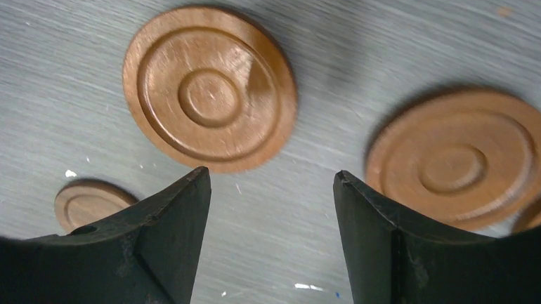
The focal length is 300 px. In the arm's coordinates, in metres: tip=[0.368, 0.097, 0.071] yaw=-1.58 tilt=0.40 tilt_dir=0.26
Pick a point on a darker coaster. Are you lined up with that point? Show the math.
Darker coaster: at (461, 156)
Spot straight below the gripper: (281, 130)
Error right in the image ≈ 0.115 m
Error up in the image ≈ -0.013 m
Image right, in the arm's axes = (cos(yaw), sin(yaw)) = (cos(-1.58), sin(-1.58)) = (-0.009, -1.000)
Image up, in the arm's axes = (-sin(yaw), cos(yaw)) = (1.000, -0.009)
Move = error right × image right + error up × image up = 0.115 × (-0.009, -1.000) + (-0.013) × (1.000, -0.009) = (-0.014, -0.115) m
Target = tip + move = (0.368, 0.097) + (-0.014, -0.115) = (0.354, -0.018) m
Distance to move = √((-0.014)² + (-0.115)²) = 0.116 m
Lined up (within 0.02 m)? 0.116 ≥ 0.02, so no
